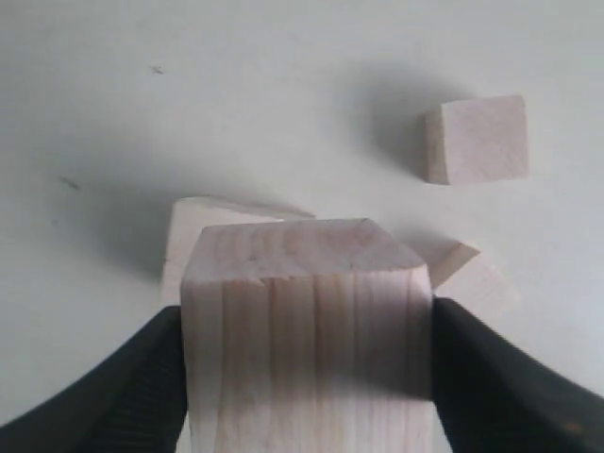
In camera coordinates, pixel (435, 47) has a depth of 12.5 in.
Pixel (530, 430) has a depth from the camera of 2.8 in.
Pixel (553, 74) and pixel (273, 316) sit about 11.8 in from each other.
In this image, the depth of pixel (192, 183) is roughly 13.2 in.
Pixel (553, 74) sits 12.5 in from the camera.
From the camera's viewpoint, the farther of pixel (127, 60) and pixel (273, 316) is pixel (127, 60).
